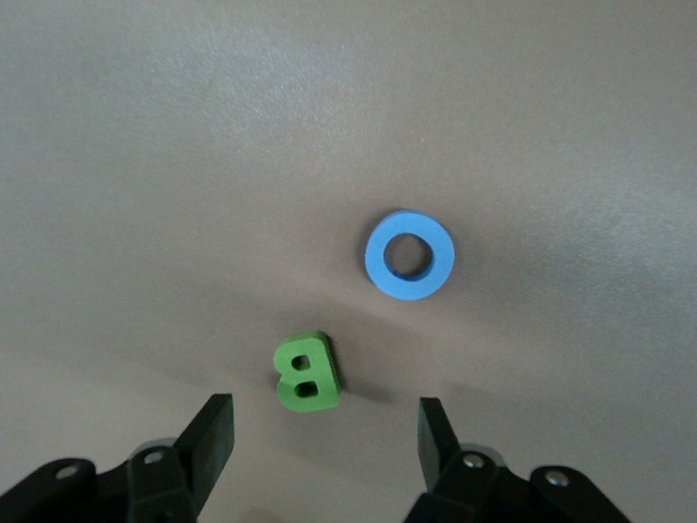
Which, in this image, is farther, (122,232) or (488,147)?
(122,232)

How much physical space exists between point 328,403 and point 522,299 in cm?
8.8

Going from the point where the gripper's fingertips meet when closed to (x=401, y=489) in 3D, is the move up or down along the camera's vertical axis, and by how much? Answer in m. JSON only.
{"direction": "down", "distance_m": 0.038}

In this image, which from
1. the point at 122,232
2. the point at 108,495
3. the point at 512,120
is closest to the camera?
the point at 108,495

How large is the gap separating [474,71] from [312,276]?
0.316ft

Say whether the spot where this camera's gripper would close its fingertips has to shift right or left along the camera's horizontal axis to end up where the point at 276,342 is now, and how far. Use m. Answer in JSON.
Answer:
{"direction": "left", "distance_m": 0.022}

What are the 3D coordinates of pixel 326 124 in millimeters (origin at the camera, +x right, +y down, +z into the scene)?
(-10, -53, 157)

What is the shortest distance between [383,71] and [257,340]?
0.12 meters

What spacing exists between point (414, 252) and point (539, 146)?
59 mm

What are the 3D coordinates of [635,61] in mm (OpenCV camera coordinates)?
(96, -70, 142)

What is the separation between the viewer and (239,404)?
0.19 meters

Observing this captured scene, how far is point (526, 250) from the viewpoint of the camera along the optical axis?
16.0cm

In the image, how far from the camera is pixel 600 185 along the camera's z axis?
0.499ft

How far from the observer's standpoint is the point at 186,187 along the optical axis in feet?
0.55

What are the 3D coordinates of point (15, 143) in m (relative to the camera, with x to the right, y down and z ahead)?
(-0.136, -0.050, 0.170)

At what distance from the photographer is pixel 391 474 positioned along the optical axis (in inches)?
7.36

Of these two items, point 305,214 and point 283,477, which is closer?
point 305,214

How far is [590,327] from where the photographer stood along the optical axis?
164mm

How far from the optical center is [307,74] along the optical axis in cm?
15.3

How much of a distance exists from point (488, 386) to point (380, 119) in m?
0.11

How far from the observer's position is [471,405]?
0.18 m

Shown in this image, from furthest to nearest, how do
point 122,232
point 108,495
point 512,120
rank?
point 122,232
point 512,120
point 108,495

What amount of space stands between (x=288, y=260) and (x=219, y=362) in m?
0.06

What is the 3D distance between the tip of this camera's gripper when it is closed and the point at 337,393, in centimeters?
1.4

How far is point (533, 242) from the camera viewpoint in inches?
6.25

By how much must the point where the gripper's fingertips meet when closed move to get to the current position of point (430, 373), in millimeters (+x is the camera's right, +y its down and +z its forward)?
(43, -18, 10)

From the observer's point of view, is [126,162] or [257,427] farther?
[257,427]
